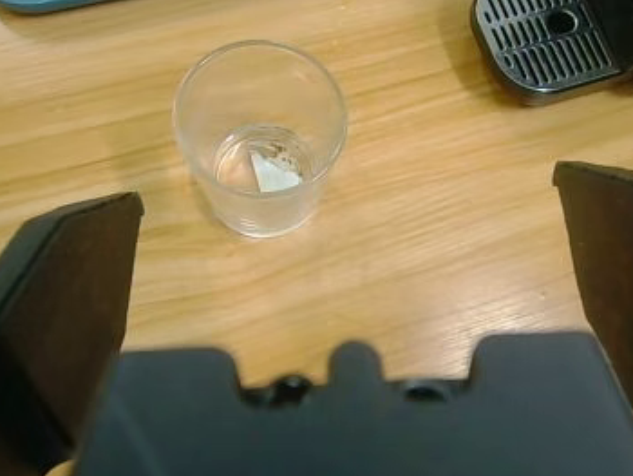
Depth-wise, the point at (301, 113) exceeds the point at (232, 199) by 7 cm.
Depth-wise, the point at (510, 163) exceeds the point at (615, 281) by 23 cm.
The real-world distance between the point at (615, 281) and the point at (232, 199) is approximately 18 cm.
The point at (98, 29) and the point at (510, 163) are 26 cm apart.
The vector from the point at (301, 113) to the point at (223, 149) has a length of 5 cm.
